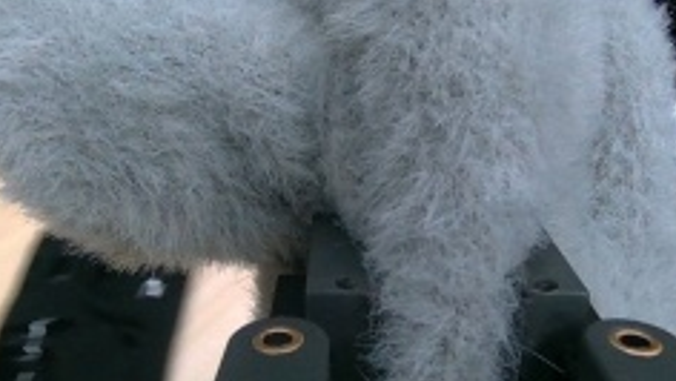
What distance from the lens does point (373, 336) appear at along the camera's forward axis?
0.084m

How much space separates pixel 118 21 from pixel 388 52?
0.128 feet

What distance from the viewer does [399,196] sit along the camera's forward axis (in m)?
0.087

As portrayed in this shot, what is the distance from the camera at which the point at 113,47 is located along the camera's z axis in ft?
0.298

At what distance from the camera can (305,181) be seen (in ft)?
0.332

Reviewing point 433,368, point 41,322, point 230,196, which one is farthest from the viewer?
point 41,322

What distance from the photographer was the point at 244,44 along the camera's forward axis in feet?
0.303

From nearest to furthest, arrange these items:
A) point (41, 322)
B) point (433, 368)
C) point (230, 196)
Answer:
point (433, 368)
point (230, 196)
point (41, 322)

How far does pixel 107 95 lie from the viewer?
0.305 feet

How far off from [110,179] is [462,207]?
0.178 ft

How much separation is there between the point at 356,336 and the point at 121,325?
0.957ft

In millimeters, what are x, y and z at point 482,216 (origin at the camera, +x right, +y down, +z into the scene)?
(20, 4, 84)

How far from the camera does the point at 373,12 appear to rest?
0.087 meters

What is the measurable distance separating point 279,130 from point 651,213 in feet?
0.233

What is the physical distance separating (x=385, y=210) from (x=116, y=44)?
0.045 meters

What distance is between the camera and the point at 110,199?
100mm

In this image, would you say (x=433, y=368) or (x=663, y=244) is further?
(x=663, y=244)

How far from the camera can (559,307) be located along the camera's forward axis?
0.265ft

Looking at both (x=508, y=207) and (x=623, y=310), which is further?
(x=623, y=310)

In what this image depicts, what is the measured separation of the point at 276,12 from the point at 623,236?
72 millimetres

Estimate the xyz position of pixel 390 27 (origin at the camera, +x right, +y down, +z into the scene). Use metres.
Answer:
(0.007, -0.022, 0.086)

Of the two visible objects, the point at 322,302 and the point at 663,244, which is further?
the point at 663,244

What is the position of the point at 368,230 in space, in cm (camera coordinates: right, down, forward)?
(0.4, 0.6, 8.9)
